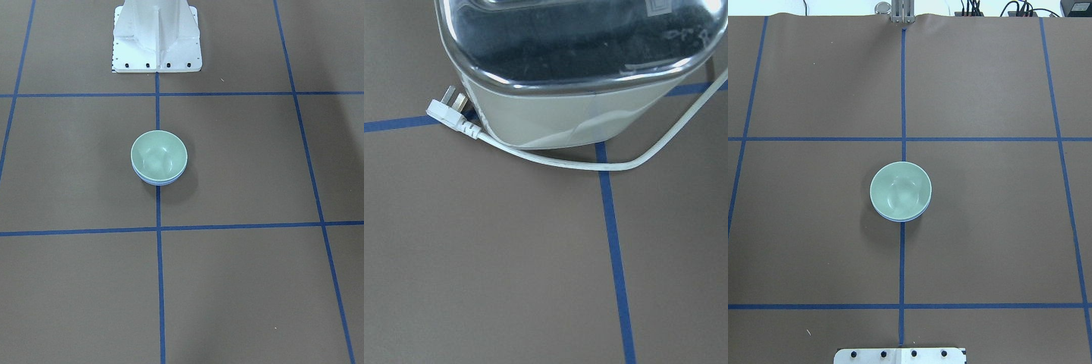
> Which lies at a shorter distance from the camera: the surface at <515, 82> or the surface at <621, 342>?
surface at <515, 82>
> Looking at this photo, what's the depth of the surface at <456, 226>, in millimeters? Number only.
343
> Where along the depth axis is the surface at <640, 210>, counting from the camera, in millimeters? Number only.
354
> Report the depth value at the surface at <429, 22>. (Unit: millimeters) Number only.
360
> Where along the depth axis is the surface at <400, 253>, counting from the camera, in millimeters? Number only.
337
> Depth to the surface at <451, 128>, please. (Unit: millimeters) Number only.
330
